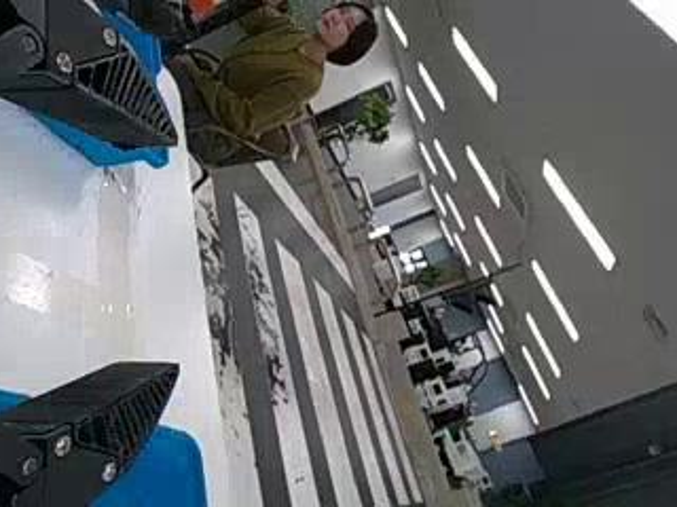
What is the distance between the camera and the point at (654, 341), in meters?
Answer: 4.041 meters
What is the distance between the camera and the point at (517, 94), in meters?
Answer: 4.871 meters
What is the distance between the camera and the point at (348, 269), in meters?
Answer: 7.554 meters
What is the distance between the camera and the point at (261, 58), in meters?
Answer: 1.701 meters
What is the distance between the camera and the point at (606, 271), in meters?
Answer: 4.504 meters
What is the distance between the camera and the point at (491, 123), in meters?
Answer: 5.968 meters
